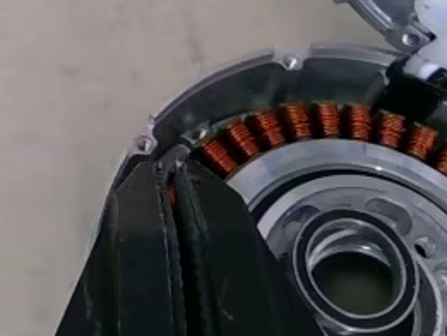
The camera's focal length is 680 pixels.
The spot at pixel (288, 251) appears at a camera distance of 11 cm.
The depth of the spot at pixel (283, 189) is 11 cm.
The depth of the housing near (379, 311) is 11 cm.
